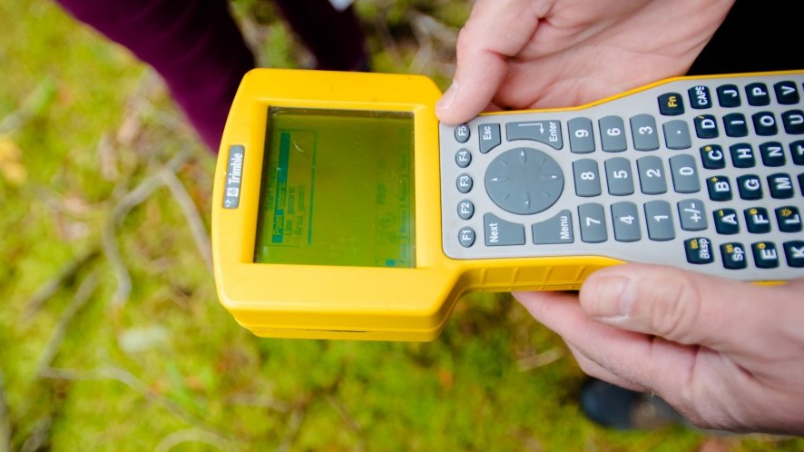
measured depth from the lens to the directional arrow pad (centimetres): 28
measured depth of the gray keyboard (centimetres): 28
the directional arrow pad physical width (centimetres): 3
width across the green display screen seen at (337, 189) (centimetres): 6
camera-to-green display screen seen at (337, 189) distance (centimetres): 29
